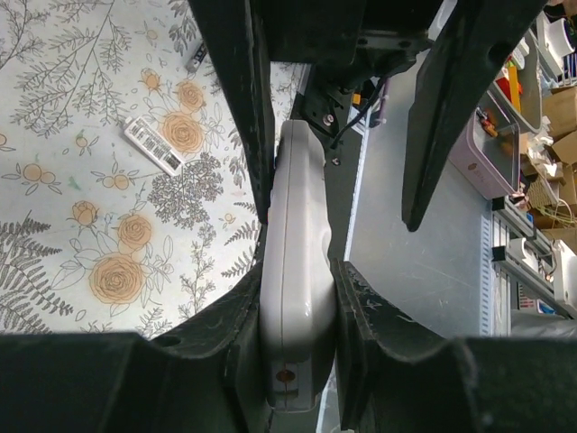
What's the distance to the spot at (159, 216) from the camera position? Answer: 34.6 cm
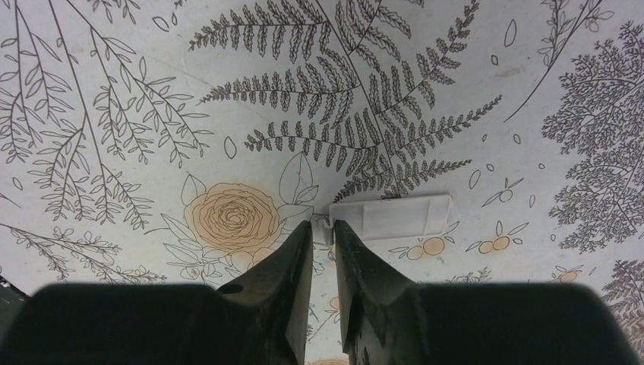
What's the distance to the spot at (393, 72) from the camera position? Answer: 11.7 cm
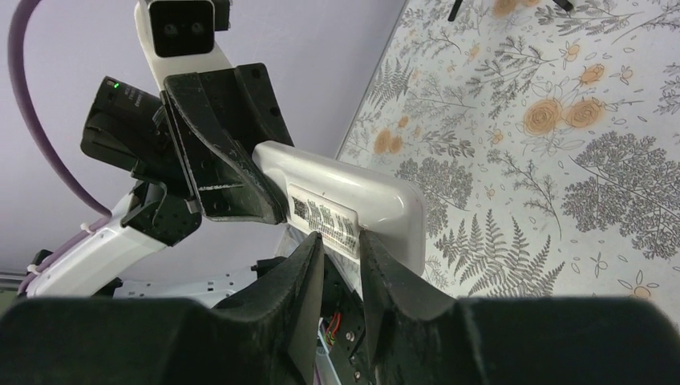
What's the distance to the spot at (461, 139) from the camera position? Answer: 44.8 cm
